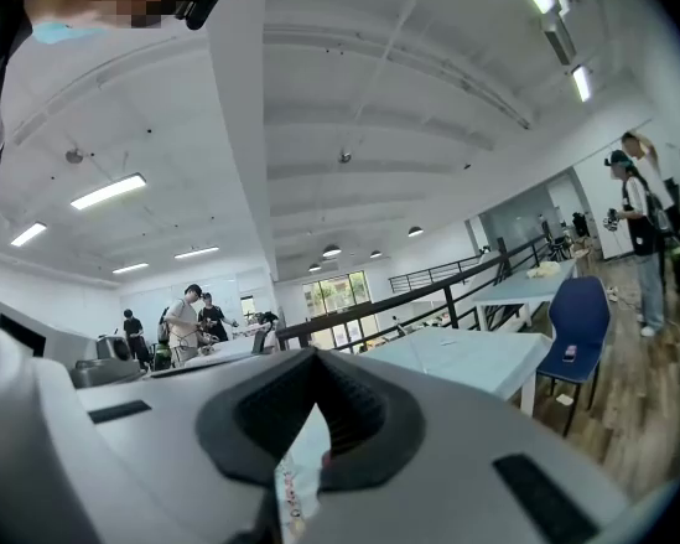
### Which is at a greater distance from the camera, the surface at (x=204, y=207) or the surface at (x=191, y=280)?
the surface at (x=191, y=280)

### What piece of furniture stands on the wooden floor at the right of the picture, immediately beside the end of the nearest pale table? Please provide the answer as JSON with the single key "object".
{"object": "chair"}

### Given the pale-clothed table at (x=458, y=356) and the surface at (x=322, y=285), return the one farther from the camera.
the surface at (x=322, y=285)

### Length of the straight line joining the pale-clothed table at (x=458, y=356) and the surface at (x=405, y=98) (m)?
~3.31 m

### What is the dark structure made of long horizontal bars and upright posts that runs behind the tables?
The dark structure is a railing.

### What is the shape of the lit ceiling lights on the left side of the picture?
The lit ceiling lights on the left are long, narrow rectangles.

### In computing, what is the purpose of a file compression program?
A file compression program reduces the amount of storage space that files occupy.

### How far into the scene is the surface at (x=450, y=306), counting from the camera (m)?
~1.61 m

